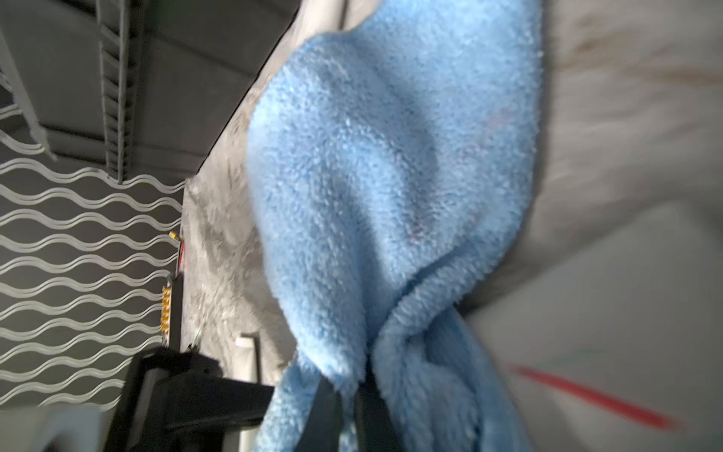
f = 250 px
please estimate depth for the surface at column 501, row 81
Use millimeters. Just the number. 82
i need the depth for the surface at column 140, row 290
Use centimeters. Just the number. 59.1
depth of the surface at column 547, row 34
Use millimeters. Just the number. 75
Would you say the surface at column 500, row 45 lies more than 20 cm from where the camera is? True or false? False
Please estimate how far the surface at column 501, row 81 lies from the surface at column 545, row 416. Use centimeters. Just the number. 9.6
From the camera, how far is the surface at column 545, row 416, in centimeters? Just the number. 7.4
